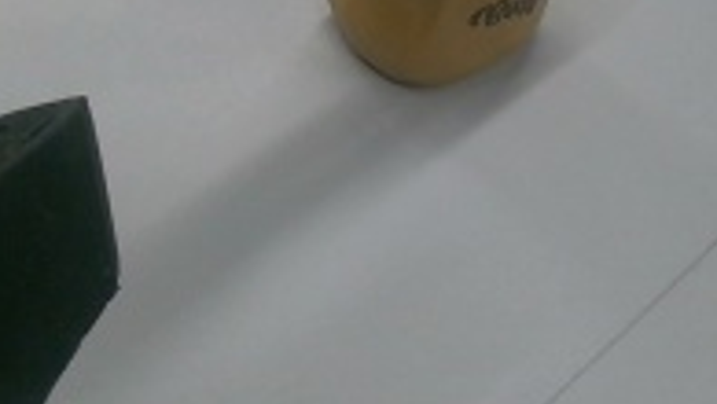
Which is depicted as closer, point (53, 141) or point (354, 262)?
point (53, 141)

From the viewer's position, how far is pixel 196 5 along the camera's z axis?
317 millimetres

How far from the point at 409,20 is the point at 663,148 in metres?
0.10

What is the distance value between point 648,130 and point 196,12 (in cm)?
17.8

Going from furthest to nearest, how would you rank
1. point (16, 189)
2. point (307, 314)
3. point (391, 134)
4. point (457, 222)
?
point (391, 134) > point (457, 222) > point (307, 314) > point (16, 189)

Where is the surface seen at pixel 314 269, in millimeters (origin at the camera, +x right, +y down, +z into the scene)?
(-13, 21, 245)

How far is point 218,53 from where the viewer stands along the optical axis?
11.88 inches

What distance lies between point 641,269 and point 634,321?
0.02 meters

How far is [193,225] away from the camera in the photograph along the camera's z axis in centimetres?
25.4

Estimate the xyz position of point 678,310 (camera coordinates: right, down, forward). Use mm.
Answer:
(101, 34, 241)

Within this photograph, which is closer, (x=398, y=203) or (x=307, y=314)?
(x=307, y=314)

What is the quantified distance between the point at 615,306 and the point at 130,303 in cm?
14.4

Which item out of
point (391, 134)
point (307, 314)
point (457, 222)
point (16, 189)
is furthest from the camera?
point (391, 134)

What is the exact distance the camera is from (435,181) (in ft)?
0.88

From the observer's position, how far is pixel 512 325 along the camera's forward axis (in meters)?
0.24

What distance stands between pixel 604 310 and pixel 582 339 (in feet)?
0.04

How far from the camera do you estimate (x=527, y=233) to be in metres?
0.26

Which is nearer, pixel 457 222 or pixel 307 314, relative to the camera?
pixel 307 314

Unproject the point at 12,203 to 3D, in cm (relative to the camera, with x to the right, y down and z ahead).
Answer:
(-3.0, 0.0, 7.3)

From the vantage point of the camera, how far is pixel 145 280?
24.1 cm

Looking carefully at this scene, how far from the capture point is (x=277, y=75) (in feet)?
0.97

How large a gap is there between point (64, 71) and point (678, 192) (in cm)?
21.9

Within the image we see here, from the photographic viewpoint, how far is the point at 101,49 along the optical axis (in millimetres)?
300
